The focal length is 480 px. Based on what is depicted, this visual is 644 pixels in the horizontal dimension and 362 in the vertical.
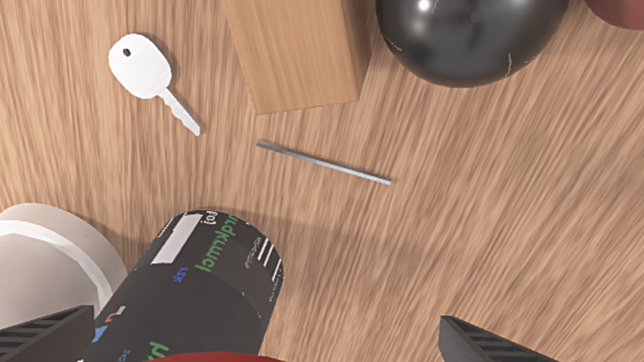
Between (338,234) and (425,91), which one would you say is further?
(338,234)

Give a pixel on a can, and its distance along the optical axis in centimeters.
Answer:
(187, 297), 19.5 centimeters

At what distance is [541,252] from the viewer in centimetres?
22.9

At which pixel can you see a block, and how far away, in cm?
(298, 42), 14.6 cm

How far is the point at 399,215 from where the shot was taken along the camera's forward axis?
0.762 ft

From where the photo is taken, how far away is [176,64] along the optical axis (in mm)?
210

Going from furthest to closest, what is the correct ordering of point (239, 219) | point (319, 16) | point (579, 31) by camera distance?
point (239, 219), point (579, 31), point (319, 16)

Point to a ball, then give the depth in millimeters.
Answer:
[469, 27], 128 millimeters

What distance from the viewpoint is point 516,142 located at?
0.665ft

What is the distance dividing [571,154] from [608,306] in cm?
9.1

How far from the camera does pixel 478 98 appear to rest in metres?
0.196

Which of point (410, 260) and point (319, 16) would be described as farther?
point (410, 260)

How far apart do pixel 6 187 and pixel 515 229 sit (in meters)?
0.277

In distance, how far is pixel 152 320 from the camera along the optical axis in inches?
7.19

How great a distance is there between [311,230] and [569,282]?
5.06 inches

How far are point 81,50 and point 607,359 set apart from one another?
1.005 ft

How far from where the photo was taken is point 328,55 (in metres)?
0.146

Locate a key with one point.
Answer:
[149, 73]

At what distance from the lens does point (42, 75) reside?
0.226 metres

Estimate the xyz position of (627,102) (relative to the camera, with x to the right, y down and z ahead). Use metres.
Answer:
(0.116, -0.030, 0.187)

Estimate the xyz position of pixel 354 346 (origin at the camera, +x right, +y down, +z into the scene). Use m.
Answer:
(0.020, 0.100, 0.288)
